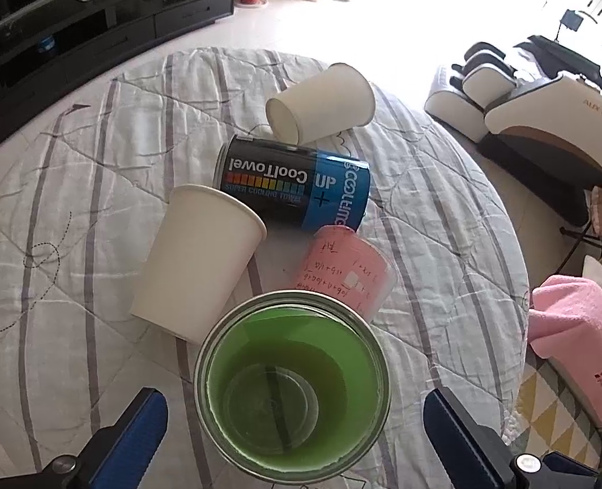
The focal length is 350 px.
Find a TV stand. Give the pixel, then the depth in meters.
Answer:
[73,41], 1.110 meters

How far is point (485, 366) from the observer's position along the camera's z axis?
0.264m

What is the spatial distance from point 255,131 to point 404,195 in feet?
0.521

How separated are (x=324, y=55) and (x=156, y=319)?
1.878 metres

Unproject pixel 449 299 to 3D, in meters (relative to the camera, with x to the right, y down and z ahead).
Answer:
(0.133, 0.046, 0.288)

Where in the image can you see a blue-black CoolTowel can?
(294, 183)

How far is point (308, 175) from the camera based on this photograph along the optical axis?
24.5cm

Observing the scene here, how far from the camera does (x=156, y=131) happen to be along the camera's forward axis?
31.0 centimetres

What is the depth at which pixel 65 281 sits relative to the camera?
225 millimetres

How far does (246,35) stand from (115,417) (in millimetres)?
1969

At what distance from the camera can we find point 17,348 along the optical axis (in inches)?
7.51

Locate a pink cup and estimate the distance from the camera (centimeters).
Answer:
(346, 267), 21.3 centimeters

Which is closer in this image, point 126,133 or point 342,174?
point 342,174

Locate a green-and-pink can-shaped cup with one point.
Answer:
[293, 384]

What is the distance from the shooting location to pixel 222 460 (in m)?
0.191

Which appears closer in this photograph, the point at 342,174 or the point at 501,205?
the point at 342,174

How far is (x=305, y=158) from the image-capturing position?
24.9 centimetres

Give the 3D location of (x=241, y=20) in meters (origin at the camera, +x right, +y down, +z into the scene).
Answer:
(-0.338, -1.360, 1.762)

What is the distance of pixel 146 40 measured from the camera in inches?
55.43

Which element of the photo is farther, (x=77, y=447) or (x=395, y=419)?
(x=395, y=419)

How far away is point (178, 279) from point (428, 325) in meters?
0.198

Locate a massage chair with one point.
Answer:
(572, 114)
